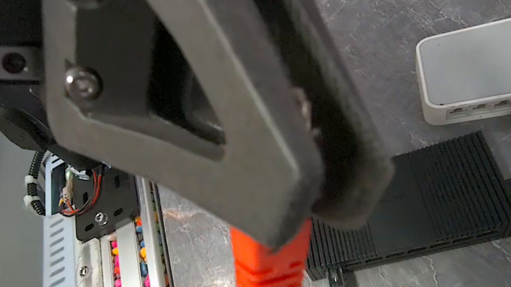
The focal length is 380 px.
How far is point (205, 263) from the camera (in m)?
0.33
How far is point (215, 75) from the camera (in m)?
0.06
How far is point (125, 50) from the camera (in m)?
0.09
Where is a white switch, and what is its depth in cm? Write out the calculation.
Position in the image: (496, 62)
Opposite edges: (490, 22), (510, 115)
Size in the image = sqrt((510 - 490)**2 + (115 - 22)**2) = 95 px
True size ~ 7.3 cm
Depth = focal length * true size / size in the image = 380 * 7.3 / 95 = 29.2 cm
